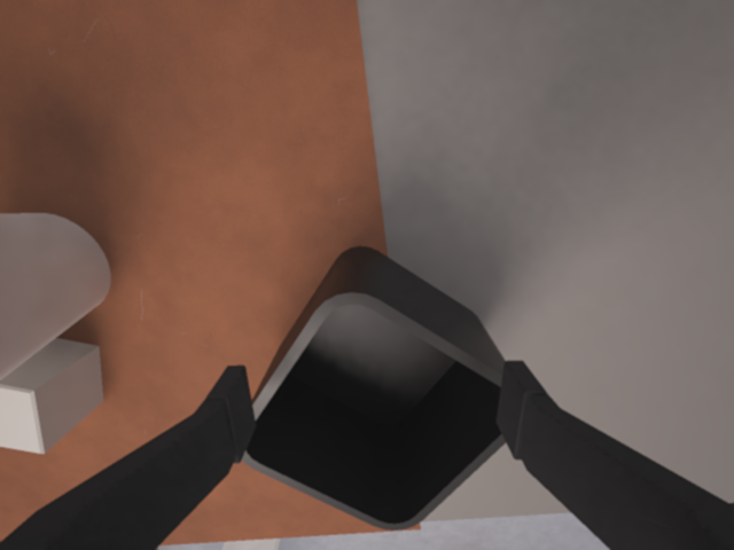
Quick one: depth of the bin @ 379,395?
A: 507 millimetres B: 208 millimetres C: 790 millimetres D: 325 millimetres

B: 208 millimetres

Judging from the image, how far is the block @ 49,395 from the bin @ 379,395?
A: 123 millimetres B: 181 millimetres

B: 181 millimetres

How far from point 198,519 is point 298,204?
A: 264 millimetres B: 469 millimetres

A: 264 millimetres

Would you say the block @ 49,395 lies more than 80 millimetres from where the camera is?
A: Yes B: No

A: Yes

Checking: how far is point 468,284 from point 557,67?
A: 472 millimetres B: 228 millimetres C: 110 millimetres

C: 110 millimetres

Which one is closer to the lens, point 374,285 or point 198,519, in this image?
A: point 198,519 B: point 374,285

B: point 374,285

